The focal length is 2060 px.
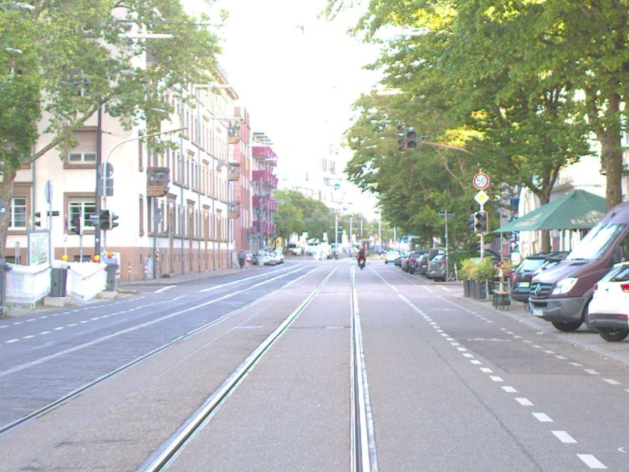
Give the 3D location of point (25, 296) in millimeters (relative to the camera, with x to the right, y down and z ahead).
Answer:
(-7424, 1554, 53098)

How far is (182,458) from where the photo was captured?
15194mm

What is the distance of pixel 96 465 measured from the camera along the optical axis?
48.5ft

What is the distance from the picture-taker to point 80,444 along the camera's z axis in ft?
53.9

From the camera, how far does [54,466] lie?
582 inches

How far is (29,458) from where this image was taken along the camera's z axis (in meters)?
15.4

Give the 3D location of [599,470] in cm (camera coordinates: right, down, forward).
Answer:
(203, 166, 1458)

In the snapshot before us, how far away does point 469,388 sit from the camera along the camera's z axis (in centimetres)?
2321

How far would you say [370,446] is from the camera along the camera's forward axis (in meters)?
16.4

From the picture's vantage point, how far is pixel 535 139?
58.5 meters

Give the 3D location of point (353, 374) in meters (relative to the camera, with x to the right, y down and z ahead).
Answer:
(0.48, 1.71, 25.48)

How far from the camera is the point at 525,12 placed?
142 ft
